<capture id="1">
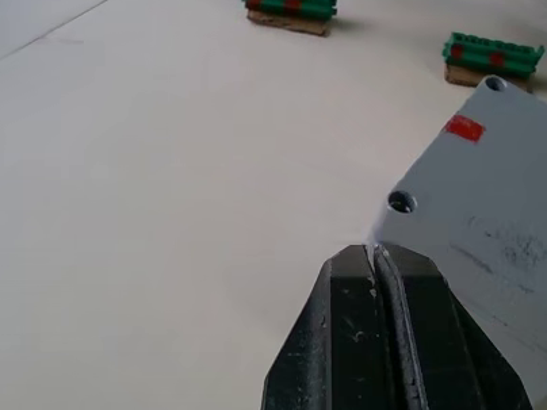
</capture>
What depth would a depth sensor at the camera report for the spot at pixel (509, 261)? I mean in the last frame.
The spot at pixel (509, 261) has a depth from the camera of 5.3 inches.

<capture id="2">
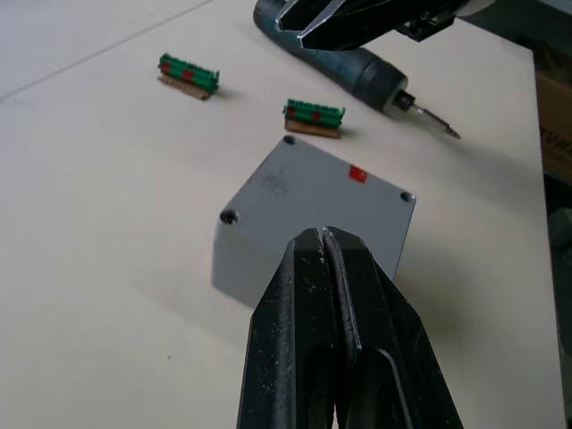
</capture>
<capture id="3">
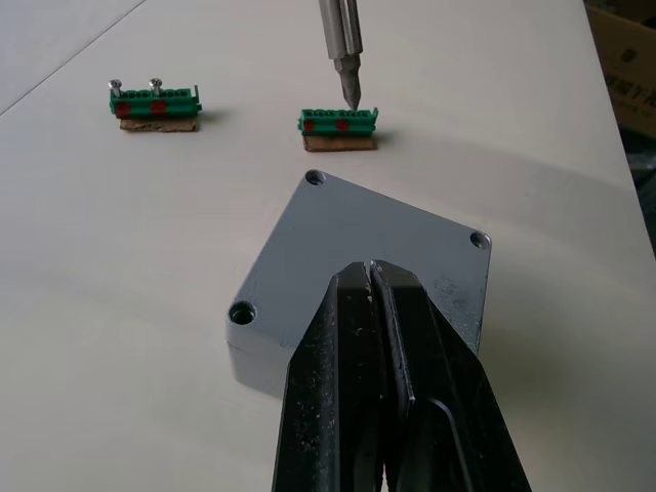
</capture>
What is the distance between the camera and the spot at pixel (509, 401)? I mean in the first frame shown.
The camera is separated from the spot at pixel (509, 401) by 2.4 inches.

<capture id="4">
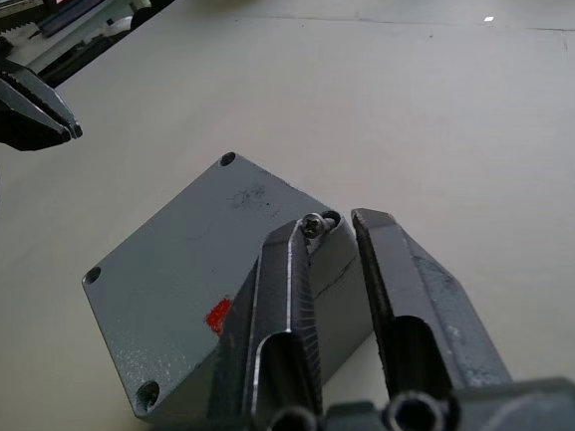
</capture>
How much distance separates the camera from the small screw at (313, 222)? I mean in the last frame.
The photo places the small screw at (313, 222) at a depth of 4.2 inches.

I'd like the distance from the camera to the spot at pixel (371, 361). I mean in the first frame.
Measured from the camera, the spot at pixel (371, 361) is 2.5 inches away.

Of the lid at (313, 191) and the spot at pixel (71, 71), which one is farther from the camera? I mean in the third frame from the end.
Of the spot at pixel (71, 71) and the lid at (313, 191), the one farther from the camera is the spot at pixel (71, 71).

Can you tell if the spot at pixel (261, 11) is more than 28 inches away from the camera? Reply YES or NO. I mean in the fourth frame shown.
NO

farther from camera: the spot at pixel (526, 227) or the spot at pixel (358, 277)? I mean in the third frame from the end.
Between the spot at pixel (526, 227) and the spot at pixel (358, 277), the more distant from the lens is the spot at pixel (526, 227).

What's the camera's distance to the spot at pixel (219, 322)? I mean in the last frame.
From where the picture was taken, the spot at pixel (219, 322) is about 4.3 inches away.

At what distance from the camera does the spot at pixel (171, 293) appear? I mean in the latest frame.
The spot at pixel (171, 293) is at a depth of 5.1 inches.

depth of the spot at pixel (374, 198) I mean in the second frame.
From the lens, the spot at pixel (374, 198) is about 6.9 inches away.

